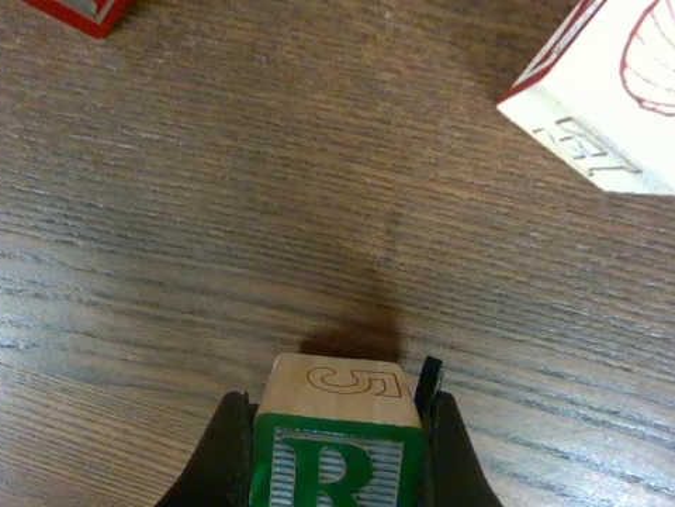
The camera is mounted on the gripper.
Query: Depth estimate for the point at (182,265), please. Give it in inches. Just the number.
Result: 4.5
Query: Is the point at (620,62) more distant from the camera than 6.1 inches?
Result: no
Query: Give me the range from the camera to the point at (184,348). Give it in inches. Just the number.
Result: 4.6
